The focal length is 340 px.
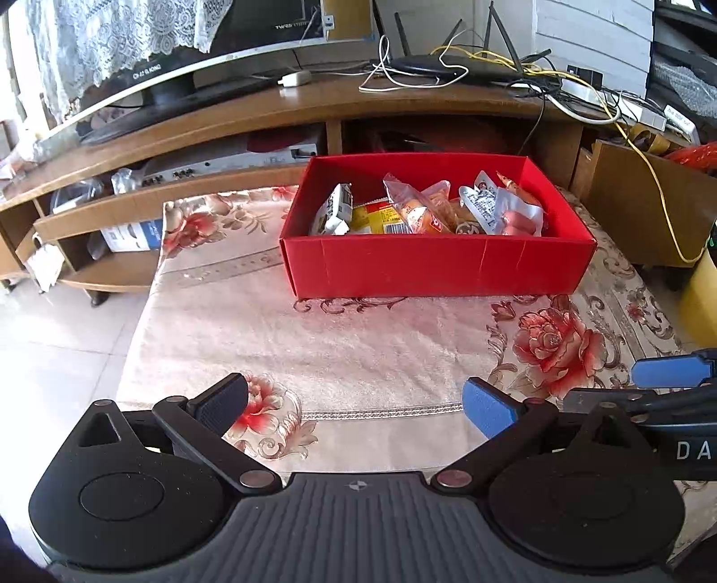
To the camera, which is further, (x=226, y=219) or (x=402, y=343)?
(x=226, y=219)

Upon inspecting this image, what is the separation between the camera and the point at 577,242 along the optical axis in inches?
9.49

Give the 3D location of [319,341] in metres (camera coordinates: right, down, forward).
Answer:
(-0.032, 0.033, 0.272)

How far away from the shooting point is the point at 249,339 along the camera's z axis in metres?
0.277

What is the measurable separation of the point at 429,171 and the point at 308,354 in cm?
26.8

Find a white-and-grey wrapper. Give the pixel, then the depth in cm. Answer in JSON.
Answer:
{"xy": [334, 209], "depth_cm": 29.7}

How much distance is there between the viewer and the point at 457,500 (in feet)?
0.177

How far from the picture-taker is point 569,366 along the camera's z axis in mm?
238

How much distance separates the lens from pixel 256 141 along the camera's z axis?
0.450m

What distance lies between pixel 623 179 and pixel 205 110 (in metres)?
0.704

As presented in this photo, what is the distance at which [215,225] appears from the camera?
41.0 cm

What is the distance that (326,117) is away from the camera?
36.9 centimetres

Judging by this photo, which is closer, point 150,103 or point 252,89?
point 252,89

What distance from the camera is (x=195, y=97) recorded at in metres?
0.528

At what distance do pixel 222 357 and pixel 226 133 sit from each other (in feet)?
0.931

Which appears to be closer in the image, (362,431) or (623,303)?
(362,431)

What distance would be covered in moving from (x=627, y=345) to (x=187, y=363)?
407 millimetres

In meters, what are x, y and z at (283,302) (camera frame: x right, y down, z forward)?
(-0.068, 0.000, 0.305)
